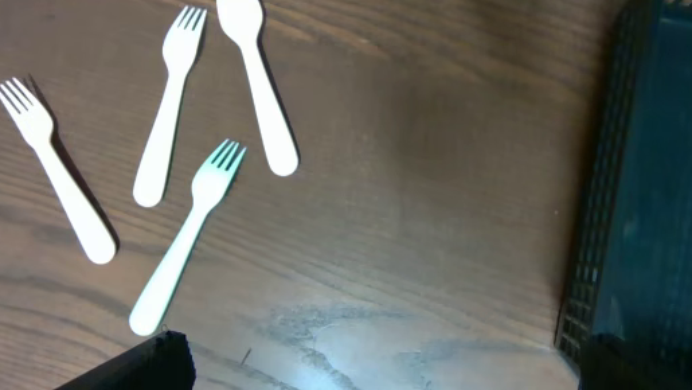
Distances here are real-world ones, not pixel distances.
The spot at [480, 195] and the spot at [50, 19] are 37.0 cm apart.
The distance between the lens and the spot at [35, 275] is 35.3 cm.
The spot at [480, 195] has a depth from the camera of 31.6 cm.
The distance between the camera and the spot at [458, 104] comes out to 32.4 cm.
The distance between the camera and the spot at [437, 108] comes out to 32.6 cm.
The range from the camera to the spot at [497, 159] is 31.7 cm.
